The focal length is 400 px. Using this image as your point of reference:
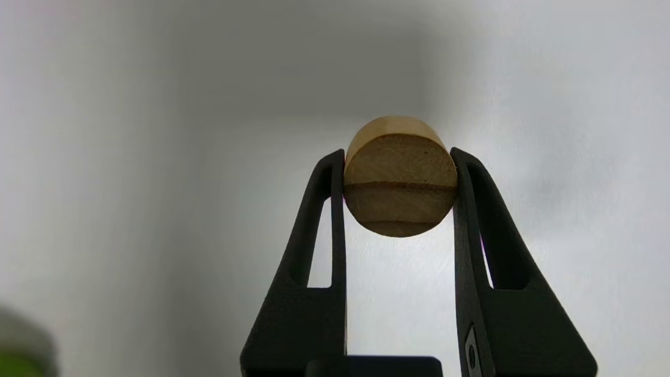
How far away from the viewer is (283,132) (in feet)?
0.591

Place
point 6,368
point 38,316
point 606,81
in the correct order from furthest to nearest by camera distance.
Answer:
point 38,316, point 6,368, point 606,81

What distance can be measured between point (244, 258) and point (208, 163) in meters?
0.049

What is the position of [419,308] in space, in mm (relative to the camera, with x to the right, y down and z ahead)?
(44, 62, 203)

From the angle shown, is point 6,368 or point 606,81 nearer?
point 606,81

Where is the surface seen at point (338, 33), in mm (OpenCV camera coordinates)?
(2, -65, 167)

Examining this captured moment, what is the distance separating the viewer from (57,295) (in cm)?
20.8

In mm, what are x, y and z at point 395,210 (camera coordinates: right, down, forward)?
(20, 7, 128)

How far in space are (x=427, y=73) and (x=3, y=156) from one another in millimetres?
194

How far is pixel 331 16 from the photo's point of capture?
6.49 inches

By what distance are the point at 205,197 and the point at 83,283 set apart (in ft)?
0.262

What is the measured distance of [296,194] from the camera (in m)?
0.188

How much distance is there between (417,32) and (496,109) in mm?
49

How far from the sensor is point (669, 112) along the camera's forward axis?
0.554 ft

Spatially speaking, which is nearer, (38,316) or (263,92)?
(263,92)

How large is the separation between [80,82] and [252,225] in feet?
0.316

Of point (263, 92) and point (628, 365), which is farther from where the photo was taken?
point (628, 365)

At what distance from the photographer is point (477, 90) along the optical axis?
0.559 ft

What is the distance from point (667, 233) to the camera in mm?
186

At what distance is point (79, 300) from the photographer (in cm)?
21.0

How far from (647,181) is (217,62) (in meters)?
0.204

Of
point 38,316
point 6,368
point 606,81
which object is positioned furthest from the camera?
point 38,316

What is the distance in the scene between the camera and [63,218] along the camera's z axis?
0.196 metres
